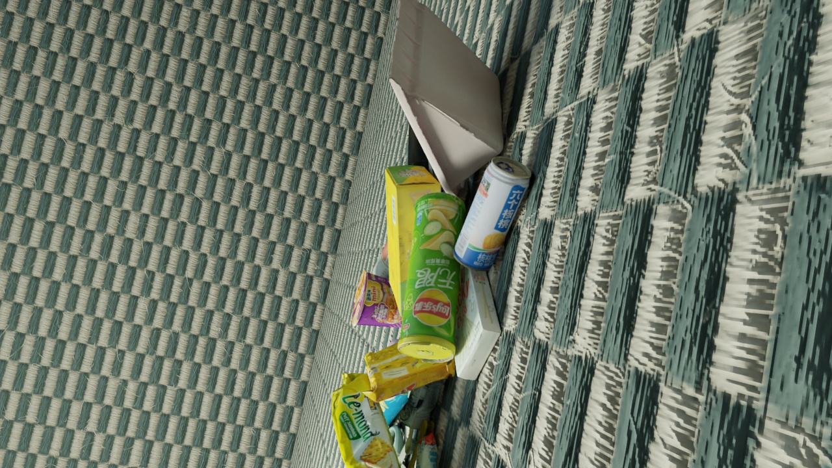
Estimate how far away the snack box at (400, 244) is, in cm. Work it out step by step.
Edge pixels: (397, 165), (401, 313)
Real size across the line of sight ≈ 23.5 cm
Size in pixels = √((401 − 397)² + (313 − 165)²) = 148 px
Focal length ≈ 600 px
Depth = focal length × real size / size in pixels = 600 × 23.5 / 148 = 95.3 cm
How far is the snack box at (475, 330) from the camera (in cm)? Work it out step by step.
Edge pixels: (483, 271), (474, 380)
Real size across the line of sight ≈ 13.9 cm
Size in pixels = √((483 − 474)² + (380 − 271)²) = 109 px
Depth = focal length × real size / size in pixels = 600 × 13.9 / 109 = 76.5 cm
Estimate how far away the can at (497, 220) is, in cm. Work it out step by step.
Edge pixels: (514, 160), (468, 267)
Real size across the line of sight ≈ 14.0 cm
Size in pixels = √((514 − 468)² + (267 − 160)²) = 116 px
Depth = focal length × real size / size in pixels = 600 × 14.0 / 116 = 72.4 cm
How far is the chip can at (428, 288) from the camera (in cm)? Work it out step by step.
Edge pixels: (439, 192), (426, 361)
Real size across the line of sight ≈ 22.1 cm
Size in pixels = √((439 − 426)² + (361 − 192)²) = 169 px
Depth = focal length × real size / size in pixels = 600 × 22.1 / 169 = 78.5 cm
